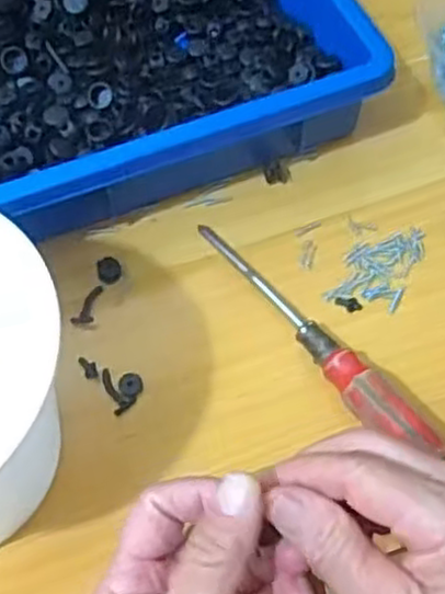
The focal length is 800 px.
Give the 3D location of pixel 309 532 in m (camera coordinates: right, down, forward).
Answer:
(0.031, 0.082, 0.276)

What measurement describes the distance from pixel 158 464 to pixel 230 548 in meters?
0.150

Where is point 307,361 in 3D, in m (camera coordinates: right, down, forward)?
(0.046, 0.035, 0.429)

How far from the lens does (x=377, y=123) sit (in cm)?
53.1

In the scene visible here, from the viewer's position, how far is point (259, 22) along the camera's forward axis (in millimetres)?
560

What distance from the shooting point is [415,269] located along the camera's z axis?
18.45 inches

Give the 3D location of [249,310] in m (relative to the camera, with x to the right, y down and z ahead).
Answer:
(0.015, 0.008, 0.453)

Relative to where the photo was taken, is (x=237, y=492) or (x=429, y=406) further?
(x=429, y=406)

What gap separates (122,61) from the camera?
1.748ft

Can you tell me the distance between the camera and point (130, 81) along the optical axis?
52.7 centimetres

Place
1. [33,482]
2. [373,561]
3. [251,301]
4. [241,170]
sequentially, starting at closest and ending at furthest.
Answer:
[373,561] < [33,482] < [251,301] < [241,170]

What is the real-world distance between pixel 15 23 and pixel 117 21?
0.065 meters

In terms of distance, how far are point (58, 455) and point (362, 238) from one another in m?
0.215

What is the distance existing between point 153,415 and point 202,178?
0.534 feet

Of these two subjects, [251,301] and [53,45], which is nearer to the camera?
[251,301]

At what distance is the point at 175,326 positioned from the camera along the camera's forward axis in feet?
1.490

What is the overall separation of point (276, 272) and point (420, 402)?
0.372 ft

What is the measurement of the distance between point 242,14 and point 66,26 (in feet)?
0.401

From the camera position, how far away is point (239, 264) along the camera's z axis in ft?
1.547

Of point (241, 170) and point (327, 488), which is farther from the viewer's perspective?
point (241, 170)

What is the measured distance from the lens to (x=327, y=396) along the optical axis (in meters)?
0.416

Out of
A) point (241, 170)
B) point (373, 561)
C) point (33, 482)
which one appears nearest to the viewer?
point (373, 561)

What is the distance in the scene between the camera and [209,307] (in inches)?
18.03
